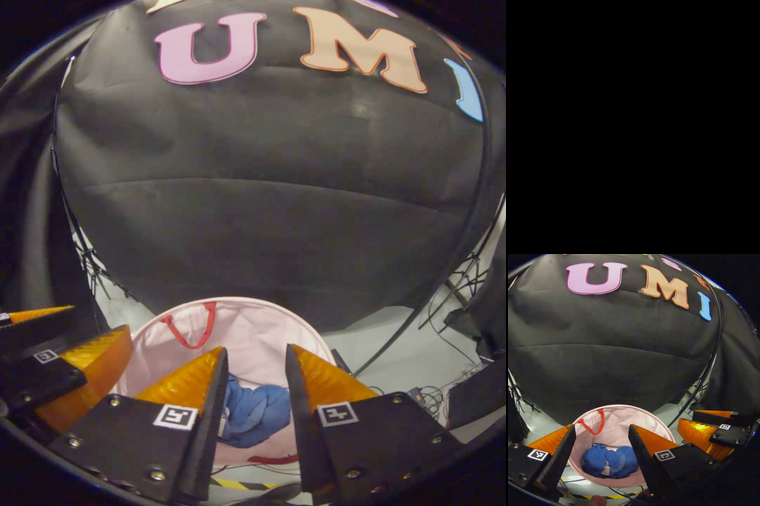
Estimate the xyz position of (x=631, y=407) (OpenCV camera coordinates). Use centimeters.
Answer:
(-0.6, 13.3, 46.4)

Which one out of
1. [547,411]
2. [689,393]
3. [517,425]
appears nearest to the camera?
[517,425]

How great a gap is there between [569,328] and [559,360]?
17.1cm

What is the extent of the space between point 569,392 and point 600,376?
203 millimetres

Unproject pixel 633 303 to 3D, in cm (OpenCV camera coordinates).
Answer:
(2.7, -38.4, 39.3)

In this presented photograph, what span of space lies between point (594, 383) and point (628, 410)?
0.801 ft

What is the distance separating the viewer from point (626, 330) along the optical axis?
0.464 m

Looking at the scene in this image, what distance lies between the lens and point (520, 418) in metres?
0.379

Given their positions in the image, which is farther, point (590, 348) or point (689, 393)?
point (689, 393)

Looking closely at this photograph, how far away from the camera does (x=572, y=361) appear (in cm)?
44.3

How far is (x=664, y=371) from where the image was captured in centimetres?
65.0

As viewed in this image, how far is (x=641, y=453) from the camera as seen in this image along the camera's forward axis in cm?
9.5

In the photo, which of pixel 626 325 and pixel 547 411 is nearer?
pixel 626 325

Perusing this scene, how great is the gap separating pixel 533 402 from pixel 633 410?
627 millimetres

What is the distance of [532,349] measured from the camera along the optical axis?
32.0cm

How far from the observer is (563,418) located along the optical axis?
638 millimetres

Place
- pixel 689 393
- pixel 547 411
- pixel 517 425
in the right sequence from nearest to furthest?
pixel 517 425 → pixel 547 411 → pixel 689 393

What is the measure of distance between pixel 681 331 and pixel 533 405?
1246 millimetres

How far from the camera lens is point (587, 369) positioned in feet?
1.634

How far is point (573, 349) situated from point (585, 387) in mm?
242

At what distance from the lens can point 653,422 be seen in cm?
43.1

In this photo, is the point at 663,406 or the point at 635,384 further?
the point at 663,406

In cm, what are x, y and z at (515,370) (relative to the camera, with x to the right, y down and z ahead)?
(-58.0, -5.9, 32.2)
